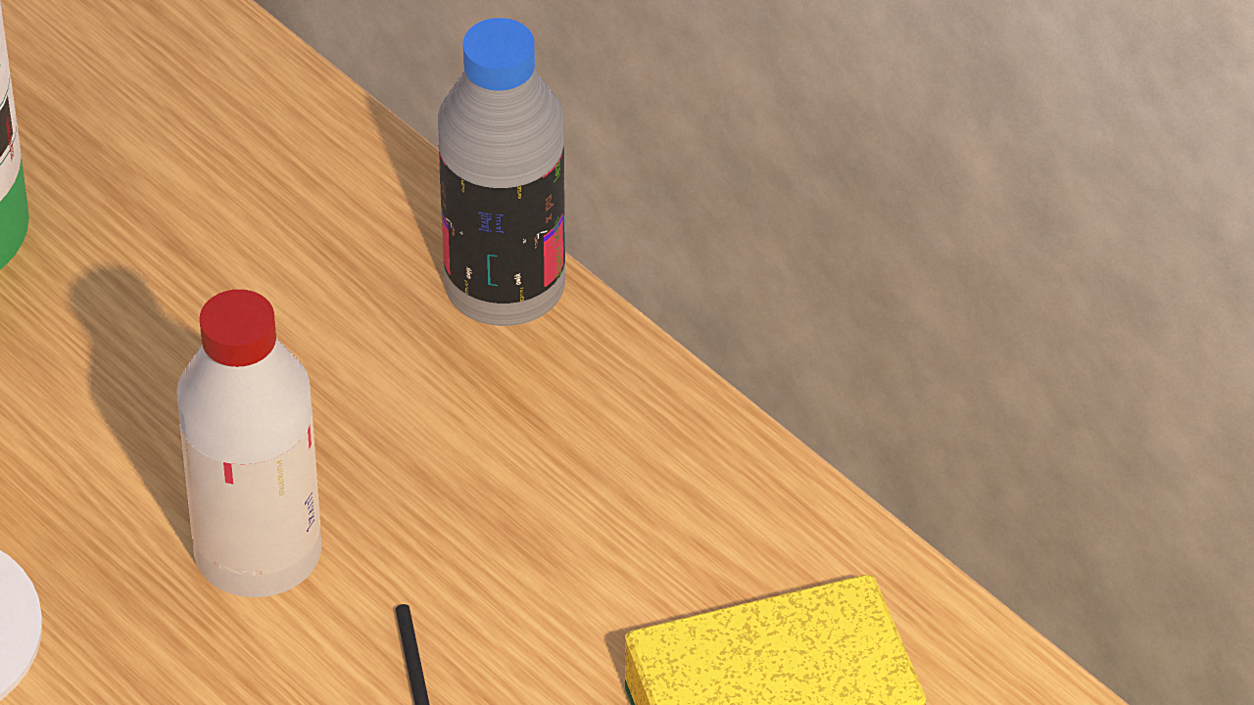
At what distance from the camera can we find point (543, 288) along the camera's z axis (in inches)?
82.64

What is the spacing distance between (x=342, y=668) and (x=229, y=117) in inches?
12.59

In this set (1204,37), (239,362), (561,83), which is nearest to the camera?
(239,362)

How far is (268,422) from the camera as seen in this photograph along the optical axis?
1932 mm

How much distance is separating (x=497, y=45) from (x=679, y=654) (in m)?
0.270

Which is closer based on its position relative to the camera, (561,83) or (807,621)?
(807,621)

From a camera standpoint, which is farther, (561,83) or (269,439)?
(561,83)

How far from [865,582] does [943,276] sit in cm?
52.6

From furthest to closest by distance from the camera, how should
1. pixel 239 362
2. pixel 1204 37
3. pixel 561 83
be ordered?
pixel 561 83
pixel 1204 37
pixel 239 362

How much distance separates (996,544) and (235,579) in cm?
68.2

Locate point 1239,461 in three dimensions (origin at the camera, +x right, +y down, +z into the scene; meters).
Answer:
(0.300, 0.054, 2.356)

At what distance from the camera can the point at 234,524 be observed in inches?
77.69

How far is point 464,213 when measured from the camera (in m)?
2.060

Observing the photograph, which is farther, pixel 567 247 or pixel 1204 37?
pixel 567 247

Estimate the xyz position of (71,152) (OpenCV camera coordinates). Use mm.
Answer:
(-252, -91, 2176)

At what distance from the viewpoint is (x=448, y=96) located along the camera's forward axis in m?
2.043

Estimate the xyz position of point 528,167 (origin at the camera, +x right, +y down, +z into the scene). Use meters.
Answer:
(-0.042, -0.078, 2.035)

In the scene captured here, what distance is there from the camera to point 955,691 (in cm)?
197.8

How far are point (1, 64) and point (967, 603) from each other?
472 millimetres

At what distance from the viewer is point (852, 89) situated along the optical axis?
2.444m

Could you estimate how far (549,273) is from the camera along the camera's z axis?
2.095m

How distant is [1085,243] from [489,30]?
1.473 feet

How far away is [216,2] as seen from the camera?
223.8cm
